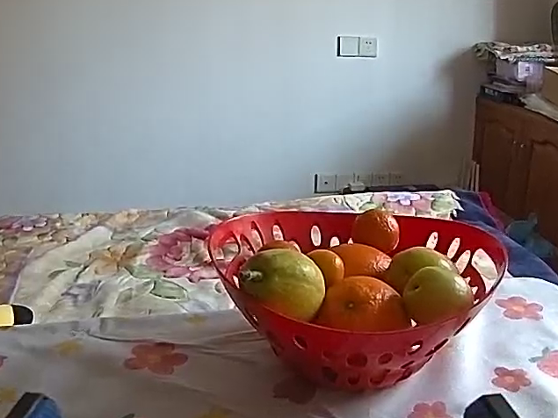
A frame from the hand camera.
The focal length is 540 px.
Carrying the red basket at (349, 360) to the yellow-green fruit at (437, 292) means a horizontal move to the right in the frame.
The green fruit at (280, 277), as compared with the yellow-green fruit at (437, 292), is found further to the left in the image.
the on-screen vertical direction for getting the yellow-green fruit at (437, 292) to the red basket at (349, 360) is down
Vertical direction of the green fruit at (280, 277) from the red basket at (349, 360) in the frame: up
